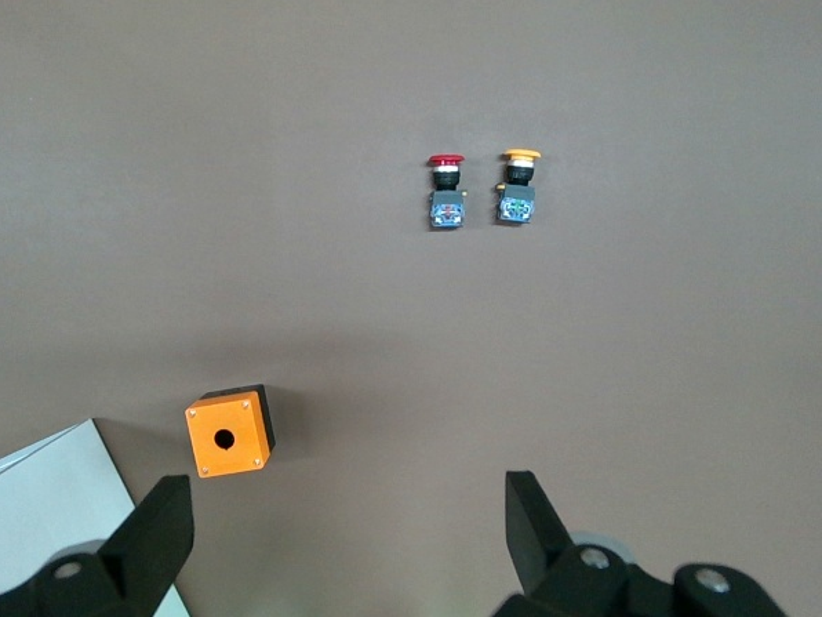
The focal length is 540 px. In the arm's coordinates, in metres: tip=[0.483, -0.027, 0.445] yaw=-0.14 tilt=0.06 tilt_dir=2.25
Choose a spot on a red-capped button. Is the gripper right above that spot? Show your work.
Red-capped button: at (446, 193)
Going straight down, the gripper lands at: (387, 309)
Offset right in the picture ≈ 0.066 m
Offset up in the picture ≈ 0.127 m
Picture right, in the arm's axes = (cos(yaw), sin(yaw)) = (cos(-0.14), sin(-0.14)) = (0.990, -0.140)
Picture up, in the arm's axes = (-sin(yaw), cos(yaw)) = (0.140, 0.990)
Move = offset right × picture right + offset up × picture up = 0.066 × (0.990, -0.140) + 0.127 × (0.140, 0.990) = (0.083, 0.116) m
New position = tip + move = (0.483, -0.027) + (0.083, 0.116) = (0.566, 0.089) m
Distance to move = √(0.083² + 0.116²) = 0.143 m
Lined up (within 0.02 m)? 0.143 ≥ 0.02, so no
